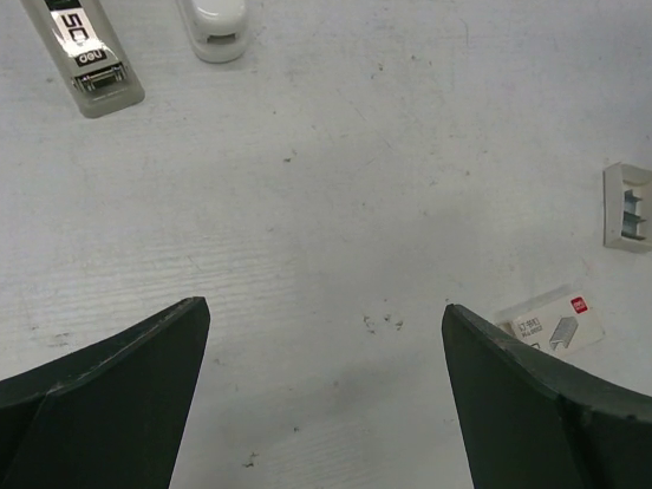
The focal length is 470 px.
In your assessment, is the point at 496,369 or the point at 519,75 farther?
the point at 519,75

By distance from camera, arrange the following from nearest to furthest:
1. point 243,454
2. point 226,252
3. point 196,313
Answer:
point 196,313 < point 243,454 < point 226,252

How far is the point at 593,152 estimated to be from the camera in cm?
30.3

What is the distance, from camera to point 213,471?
214 mm

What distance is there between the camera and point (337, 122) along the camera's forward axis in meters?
0.268

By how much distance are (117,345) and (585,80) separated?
33.8 cm

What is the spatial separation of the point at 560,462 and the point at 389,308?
0.182 metres

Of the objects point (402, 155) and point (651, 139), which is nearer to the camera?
point (402, 155)

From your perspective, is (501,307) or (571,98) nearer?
(501,307)

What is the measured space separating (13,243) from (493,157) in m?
0.263

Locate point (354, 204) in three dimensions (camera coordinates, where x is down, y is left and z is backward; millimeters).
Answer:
(-22, -16, -259)

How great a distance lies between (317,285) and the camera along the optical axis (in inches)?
9.61

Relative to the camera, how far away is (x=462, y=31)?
0.302m

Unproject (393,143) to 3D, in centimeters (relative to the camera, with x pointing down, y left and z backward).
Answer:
(-5.9, -4.0, -27.3)

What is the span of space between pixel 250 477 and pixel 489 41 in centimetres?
29.6

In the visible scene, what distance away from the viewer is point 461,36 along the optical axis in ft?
0.987

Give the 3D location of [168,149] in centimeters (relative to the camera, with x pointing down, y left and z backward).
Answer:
(-4.9, 8.2, -24.4)

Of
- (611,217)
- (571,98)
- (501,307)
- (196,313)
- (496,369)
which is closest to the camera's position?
(496,369)

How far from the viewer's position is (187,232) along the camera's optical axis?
0.775 feet

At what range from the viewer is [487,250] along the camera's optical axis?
0.886 ft

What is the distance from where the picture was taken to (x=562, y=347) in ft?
0.808

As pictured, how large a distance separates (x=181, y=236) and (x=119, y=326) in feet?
0.169

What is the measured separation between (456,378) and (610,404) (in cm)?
6.2
